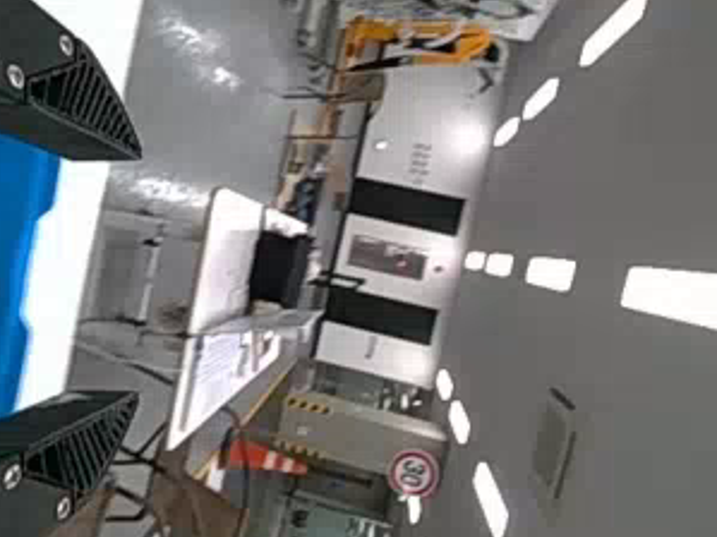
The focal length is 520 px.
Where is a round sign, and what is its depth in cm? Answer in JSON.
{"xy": [413, 475], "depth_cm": 505.4}
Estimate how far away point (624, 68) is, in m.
4.264
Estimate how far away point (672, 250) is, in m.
3.018
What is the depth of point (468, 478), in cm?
609.4
